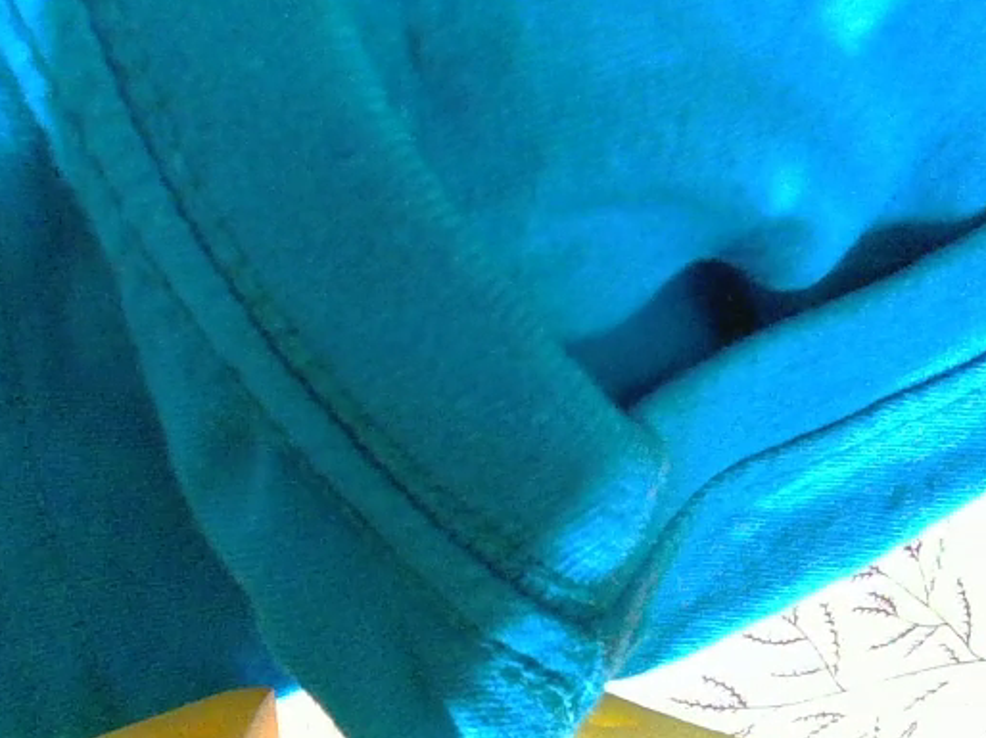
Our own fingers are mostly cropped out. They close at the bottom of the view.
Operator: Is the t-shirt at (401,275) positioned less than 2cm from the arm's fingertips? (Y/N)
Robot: N.
